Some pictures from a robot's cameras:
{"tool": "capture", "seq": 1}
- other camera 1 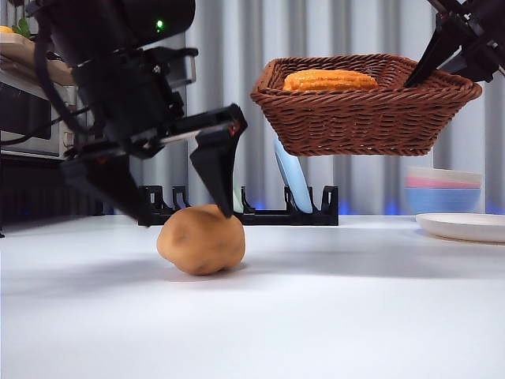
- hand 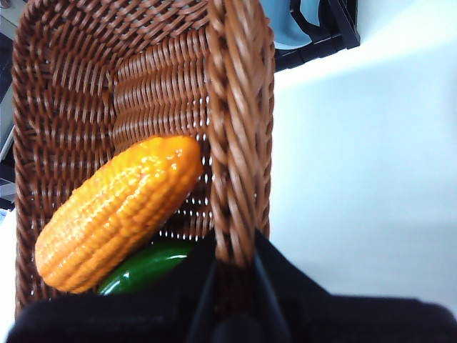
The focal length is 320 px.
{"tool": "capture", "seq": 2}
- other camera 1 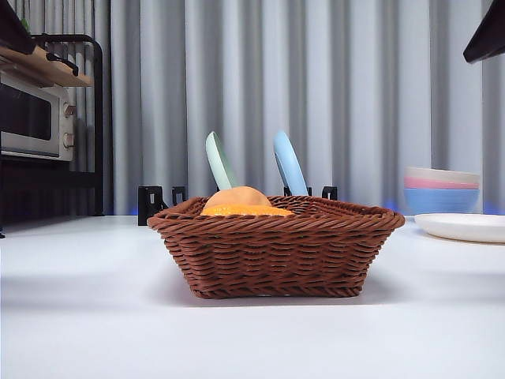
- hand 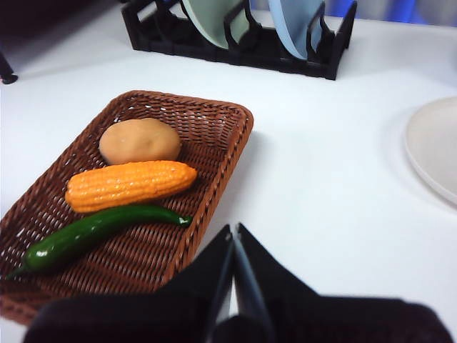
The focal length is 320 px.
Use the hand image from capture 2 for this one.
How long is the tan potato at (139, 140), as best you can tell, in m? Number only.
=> 0.090
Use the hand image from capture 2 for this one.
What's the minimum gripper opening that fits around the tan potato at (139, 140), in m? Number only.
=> 0.048
